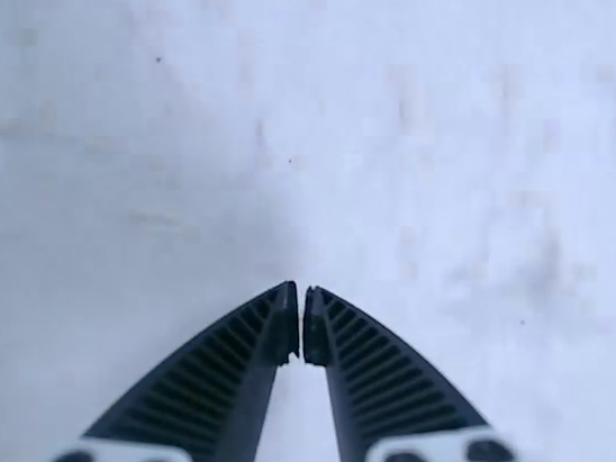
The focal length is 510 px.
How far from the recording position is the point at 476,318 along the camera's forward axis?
13.9 cm

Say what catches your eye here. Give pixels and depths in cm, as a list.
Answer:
- table (400, 91): 12.9 cm

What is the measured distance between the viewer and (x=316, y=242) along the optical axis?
5.32 inches

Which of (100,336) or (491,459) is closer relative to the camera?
(491,459)

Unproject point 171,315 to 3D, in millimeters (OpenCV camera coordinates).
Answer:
(-37, 23, 138)

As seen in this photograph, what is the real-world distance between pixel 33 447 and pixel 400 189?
124mm

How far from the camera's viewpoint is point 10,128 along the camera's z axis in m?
0.129

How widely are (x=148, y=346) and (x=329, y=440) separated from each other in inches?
2.24

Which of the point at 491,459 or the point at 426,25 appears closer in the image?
the point at 491,459

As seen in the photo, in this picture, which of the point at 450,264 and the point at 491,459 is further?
the point at 450,264

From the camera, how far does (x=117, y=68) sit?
128 mm

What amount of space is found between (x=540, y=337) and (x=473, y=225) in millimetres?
37

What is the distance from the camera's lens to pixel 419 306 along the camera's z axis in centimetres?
13.8

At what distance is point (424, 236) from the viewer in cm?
13.5

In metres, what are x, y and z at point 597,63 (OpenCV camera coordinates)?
(0.074, -0.043, 0.128)

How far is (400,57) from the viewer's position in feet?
0.419

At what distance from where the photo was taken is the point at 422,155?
13.2cm

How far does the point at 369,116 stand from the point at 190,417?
0.083 metres
